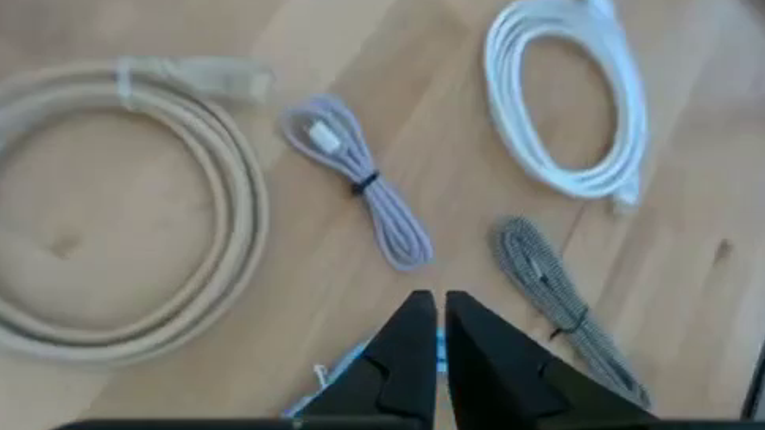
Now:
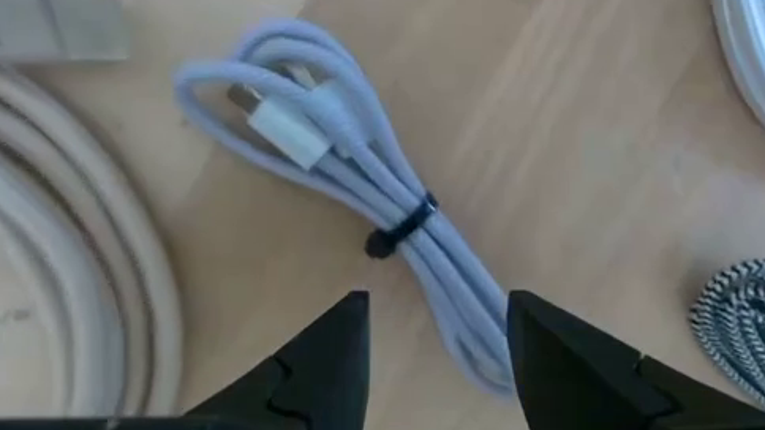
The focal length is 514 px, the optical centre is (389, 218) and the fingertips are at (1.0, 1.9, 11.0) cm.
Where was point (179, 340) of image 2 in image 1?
[268, 220]
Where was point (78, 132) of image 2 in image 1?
[239, 130]
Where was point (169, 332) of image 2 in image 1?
[268, 215]
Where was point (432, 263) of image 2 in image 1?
[379, 197]
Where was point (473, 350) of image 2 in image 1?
[395, 243]
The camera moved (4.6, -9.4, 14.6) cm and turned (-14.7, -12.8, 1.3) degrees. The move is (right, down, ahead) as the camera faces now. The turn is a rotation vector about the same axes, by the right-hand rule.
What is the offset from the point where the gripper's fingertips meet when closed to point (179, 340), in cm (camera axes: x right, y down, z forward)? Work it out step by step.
Same point in image 1: (268, 220)
Lens distortion: small
Corrected for the turn = (268, 220) rotated by (14.7, 12.8, -1.3) degrees = (382, 88)
Disparity in y = 88 - 340 = -252 px
Pixels from centre = 88 - 218 = -130 px
Depth = (focal length * move down - pixels from centre * move ahead) / disparity = (514 * (-9.4) - (-130) * 14.6) / (-252) = (-4831.6 - (-1898)) / (-252) = -2933.6 / (-252) = 11.6 cm
Right of the camera = (x - centre x) * depth / focal length = (179 - 389) * 11.6 / 514 = -4.7 cm
Down from the camera = (y - centre y) * depth / focal length = (340 - 218) * 11.6 / 514 = 2.8 cm
Offset = (right, down, depth) - fingertips = (-4.7, 2.8, 11.6) - (1.0, 1.9, 11.0) = (-5.7, 0.9, 0.6) cm
If I closed now, would that point be between the fingertips? no
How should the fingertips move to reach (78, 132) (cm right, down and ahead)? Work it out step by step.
Same point in image 1: (239, 130)
Lens distortion: small
Corrected for the turn = (239, 130) rotated by (14.7, 12.8, -1.3) degrees = (348, -7)
Disparity in x = 348 - 78 = 270 px
Pixels from centre = 348 - 389 = -41 px
Depth = (focal length * move right - pixels from centre * move ahead) / disparity = (514 * 4.6 - (-41) * 14.6) / 270 = (2364.4 - (-598.6)) / 270 = 2963 / 270 = 11.0 cm
Right of the camera = (x - centre x) * depth / focal length = (78 - 389) * 11.0 / 514 = -6.7 cm
Down from the camera = (y - centre y) * depth / focal length = (132 - 218) * 11.0 / 514 = -1.8 cm
Offset = (right, down, depth) - fingertips = (-6.7, -1.8, 11.0) - (1.0, 1.9, 11.0) = (-7.7, -3.7, 0.0) cm
If I closed now, would that point be between the fingertips? no
